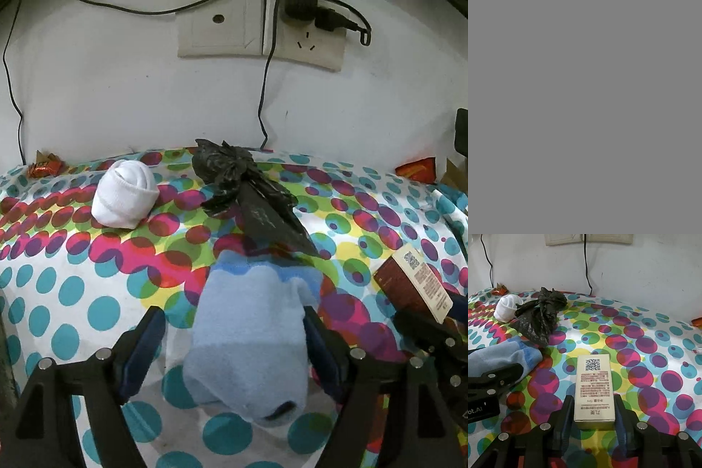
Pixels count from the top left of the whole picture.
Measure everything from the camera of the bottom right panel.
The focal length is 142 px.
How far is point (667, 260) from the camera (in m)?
0.15
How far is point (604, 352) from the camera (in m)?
0.17
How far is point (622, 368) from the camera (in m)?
0.15
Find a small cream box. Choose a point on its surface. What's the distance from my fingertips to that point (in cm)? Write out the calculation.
Where the fingertips would meet: pixel (593, 402), depth ≈ 12.9 cm
Small cream box: pixel (593, 388), depth ≈ 10.6 cm
Forward = object depth - fingertip depth = 10.6 - 12.9 = -2.3 cm
Right of the fingertips ≈ 0.0 cm
Down from the fingertips ≈ -1.7 cm
Total distance = sqrt(forward^2 + right^2 + down^2) = sqrt((-2.3)^2 + 0.0^2 + (-1.7)^2) = 2.9 cm
